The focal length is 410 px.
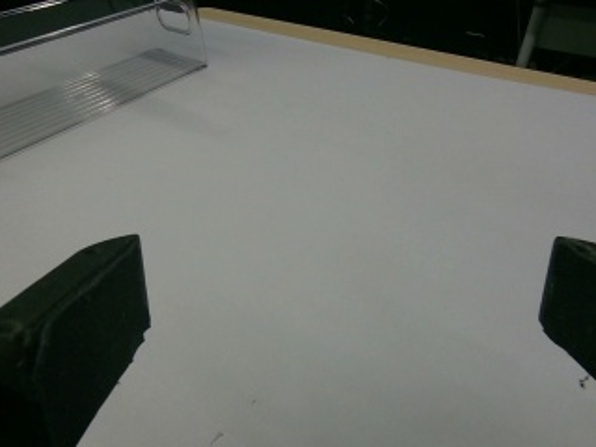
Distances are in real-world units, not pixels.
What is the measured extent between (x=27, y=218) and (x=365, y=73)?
313 millimetres

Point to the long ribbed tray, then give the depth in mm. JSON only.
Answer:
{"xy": [53, 92], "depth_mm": 400}

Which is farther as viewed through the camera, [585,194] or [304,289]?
[585,194]

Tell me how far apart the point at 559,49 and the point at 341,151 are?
1.499 meters

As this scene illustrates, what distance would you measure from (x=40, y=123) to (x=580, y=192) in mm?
421

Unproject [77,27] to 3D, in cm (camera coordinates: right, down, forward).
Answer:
(-17.9, -15.9, 32.9)

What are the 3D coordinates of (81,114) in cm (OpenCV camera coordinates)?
(-19.2, -9.7, 36.1)

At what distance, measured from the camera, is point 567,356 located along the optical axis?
17.2 centimetres

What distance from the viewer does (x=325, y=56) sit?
436 millimetres

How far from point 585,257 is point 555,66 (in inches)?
71.12

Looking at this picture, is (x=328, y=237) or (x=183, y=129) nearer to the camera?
(x=328, y=237)

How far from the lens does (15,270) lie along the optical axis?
0.748 feet

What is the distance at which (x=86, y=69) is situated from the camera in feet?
1.334

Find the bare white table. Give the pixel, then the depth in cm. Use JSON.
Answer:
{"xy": [341, 280], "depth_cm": 21.1}

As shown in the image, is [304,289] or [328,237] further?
[328,237]

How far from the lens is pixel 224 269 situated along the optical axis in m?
0.221

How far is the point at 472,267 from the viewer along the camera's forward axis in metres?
0.212

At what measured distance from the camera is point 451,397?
0.533 ft

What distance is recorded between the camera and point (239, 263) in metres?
0.223
